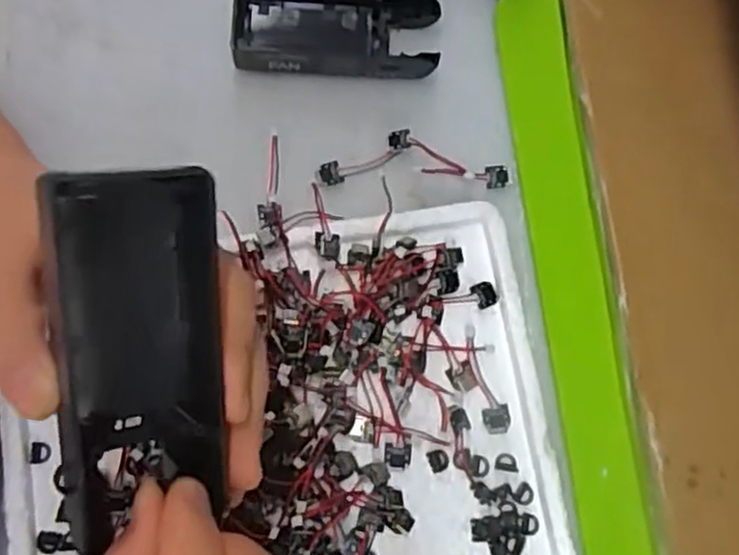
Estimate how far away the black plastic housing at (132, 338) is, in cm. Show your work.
Edge pixels: (78, 172), (100, 554)
Physical span ≈ 11.1 cm
Span in pixels = sqrt((100 - 78)^2 + (554 - 172)^2) = 383 px
Focal length ≈ 740 px
Depth = focal length * physical span / span in pixels = 740 * 11.1 / 383 = 21.4 cm
